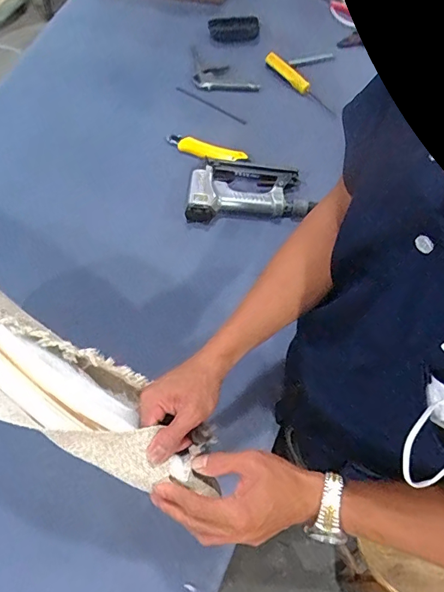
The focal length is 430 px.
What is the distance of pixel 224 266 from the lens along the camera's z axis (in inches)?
29.09

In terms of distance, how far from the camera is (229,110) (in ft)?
2.830

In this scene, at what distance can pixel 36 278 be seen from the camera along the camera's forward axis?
705 mm

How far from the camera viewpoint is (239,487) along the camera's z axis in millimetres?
407

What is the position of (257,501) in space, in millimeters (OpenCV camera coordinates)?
(33, 190, 397)

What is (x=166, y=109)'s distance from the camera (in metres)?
0.858

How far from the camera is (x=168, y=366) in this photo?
2.218 ft

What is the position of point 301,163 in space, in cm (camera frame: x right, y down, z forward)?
(14.8, -24.7, 80.2)

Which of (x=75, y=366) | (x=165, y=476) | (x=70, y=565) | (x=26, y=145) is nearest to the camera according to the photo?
(x=165, y=476)

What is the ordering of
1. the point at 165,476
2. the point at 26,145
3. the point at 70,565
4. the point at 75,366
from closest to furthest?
the point at 165,476, the point at 75,366, the point at 70,565, the point at 26,145

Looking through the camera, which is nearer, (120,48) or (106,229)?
(106,229)

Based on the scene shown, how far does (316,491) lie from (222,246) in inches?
17.59

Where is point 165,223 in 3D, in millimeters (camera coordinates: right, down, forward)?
(-101, -129, 766)

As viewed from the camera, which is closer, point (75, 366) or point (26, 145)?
point (75, 366)

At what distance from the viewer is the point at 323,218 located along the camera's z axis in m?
0.468

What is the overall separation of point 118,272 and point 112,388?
10.51 inches

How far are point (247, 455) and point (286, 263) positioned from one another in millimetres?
205

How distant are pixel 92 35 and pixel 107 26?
3.7 centimetres

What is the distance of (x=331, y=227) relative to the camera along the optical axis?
0.462 meters

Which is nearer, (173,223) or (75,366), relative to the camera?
(75,366)

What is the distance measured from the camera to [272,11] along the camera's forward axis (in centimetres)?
92.4

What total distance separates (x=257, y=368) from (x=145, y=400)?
10.24 inches

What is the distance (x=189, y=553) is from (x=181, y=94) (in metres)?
0.814
